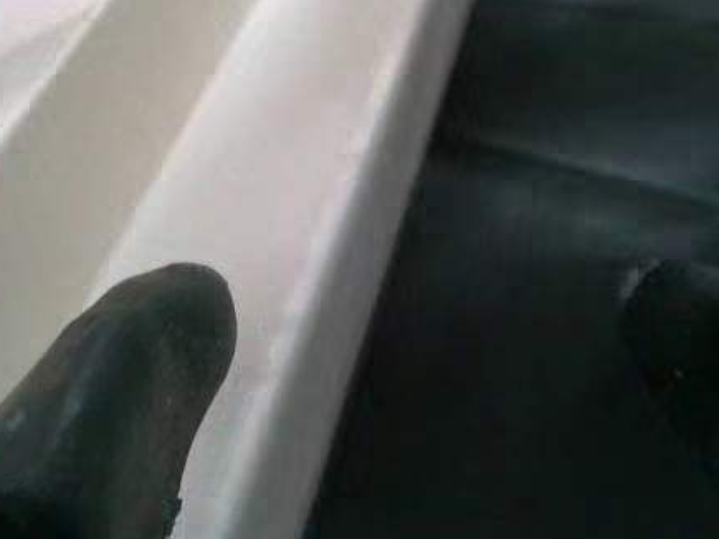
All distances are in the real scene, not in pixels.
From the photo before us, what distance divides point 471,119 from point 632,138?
0.042 metres

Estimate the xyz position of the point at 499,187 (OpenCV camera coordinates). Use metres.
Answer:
(0.036, -0.021, 0.168)

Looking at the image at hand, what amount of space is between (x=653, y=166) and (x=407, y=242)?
0.214 ft

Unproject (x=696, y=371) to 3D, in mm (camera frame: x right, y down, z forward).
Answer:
(42, 12, 81)

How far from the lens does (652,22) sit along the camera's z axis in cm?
19.1

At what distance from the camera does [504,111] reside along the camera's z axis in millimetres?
181

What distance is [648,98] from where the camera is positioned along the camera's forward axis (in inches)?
6.97

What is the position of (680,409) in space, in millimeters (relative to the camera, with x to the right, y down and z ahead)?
(42, 18, 86)

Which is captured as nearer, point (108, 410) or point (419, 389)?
point (108, 410)

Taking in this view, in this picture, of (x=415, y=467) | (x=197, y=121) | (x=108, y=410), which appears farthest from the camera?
(x=197, y=121)

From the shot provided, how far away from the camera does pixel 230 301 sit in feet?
0.321

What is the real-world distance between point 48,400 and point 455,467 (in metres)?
0.087

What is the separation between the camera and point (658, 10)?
194 millimetres

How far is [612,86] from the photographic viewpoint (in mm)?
181

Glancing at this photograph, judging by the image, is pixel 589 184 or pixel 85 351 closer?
pixel 85 351

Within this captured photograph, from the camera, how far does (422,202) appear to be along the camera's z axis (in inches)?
6.65

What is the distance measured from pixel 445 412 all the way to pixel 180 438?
0.071m

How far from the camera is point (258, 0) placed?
216 millimetres

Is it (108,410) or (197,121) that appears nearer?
(108,410)

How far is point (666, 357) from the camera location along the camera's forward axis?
0.088 m

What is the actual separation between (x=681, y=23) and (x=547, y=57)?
4.1 centimetres

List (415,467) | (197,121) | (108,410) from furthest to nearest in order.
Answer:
1. (197,121)
2. (415,467)
3. (108,410)

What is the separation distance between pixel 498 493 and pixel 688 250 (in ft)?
0.236
